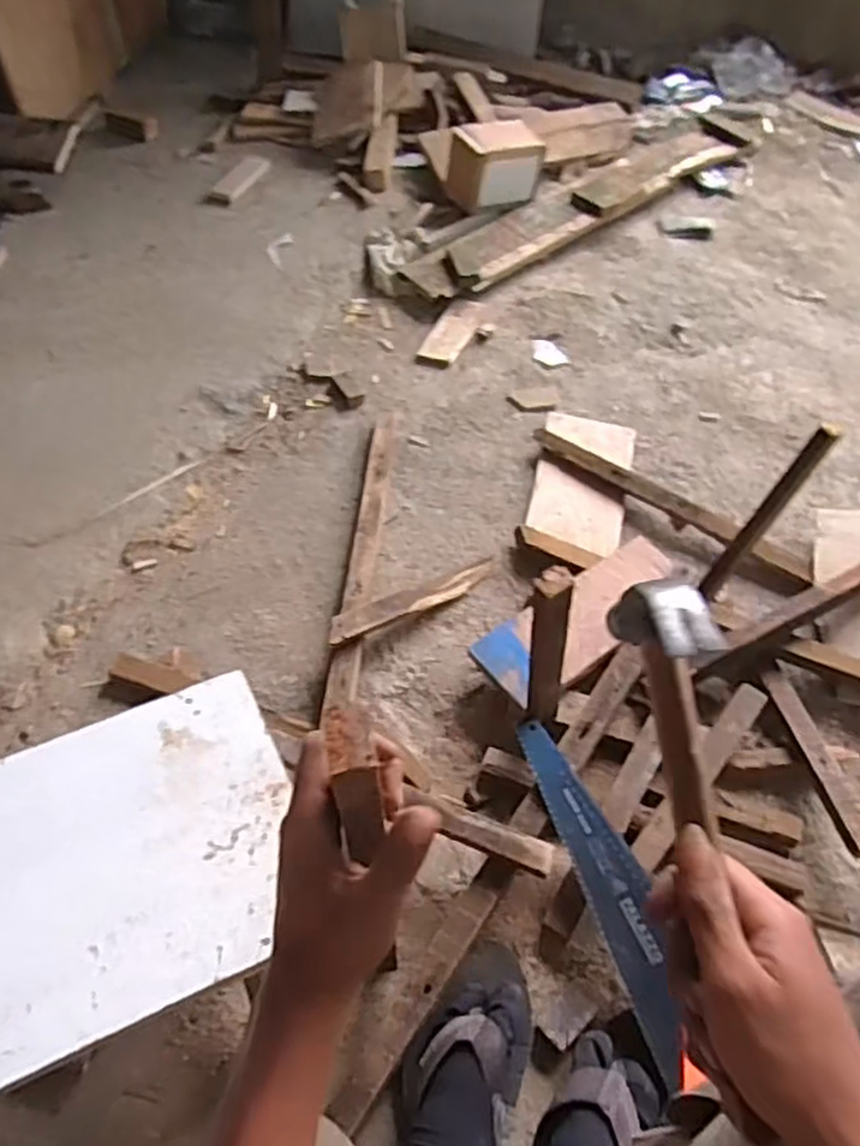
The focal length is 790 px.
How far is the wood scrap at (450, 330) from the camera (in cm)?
135.8
